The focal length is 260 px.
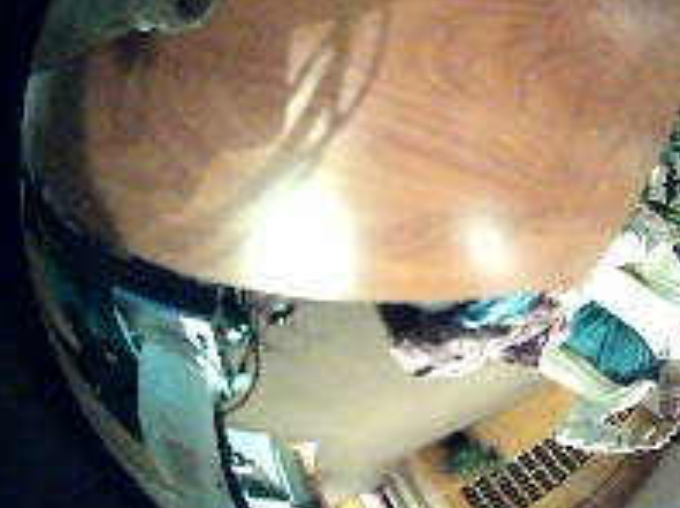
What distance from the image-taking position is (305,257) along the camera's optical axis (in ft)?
0.568

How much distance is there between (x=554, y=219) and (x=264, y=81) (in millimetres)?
246

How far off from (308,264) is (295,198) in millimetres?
45

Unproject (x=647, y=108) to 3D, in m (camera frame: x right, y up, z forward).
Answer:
(0.298, 0.133, 0.102)

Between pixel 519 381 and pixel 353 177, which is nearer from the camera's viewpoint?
pixel 353 177

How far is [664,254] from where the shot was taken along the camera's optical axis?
36.1 centimetres

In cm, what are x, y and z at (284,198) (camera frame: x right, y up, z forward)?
(-3.0, 2.7, 14.8)

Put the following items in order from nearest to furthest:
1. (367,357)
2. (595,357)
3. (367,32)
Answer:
(367,32) → (595,357) → (367,357)

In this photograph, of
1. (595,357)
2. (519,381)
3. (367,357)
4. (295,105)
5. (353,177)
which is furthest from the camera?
(519,381)

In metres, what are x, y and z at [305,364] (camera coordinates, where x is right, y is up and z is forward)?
(-0.252, -0.659, 1.694)

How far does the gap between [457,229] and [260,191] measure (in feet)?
0.415

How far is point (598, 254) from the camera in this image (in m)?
0.240

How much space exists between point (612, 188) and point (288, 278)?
32.5cm

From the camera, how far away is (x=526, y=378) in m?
2.914

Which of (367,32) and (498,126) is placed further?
(498,126)

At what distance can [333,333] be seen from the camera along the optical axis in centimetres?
153.5

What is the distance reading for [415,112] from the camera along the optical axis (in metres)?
0.119

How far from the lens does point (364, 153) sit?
13.4 cm

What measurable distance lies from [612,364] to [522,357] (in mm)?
337

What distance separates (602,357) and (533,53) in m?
0.889

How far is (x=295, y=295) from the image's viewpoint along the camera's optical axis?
0.633 ft

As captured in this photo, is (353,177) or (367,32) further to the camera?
(353,177)

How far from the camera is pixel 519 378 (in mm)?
2821
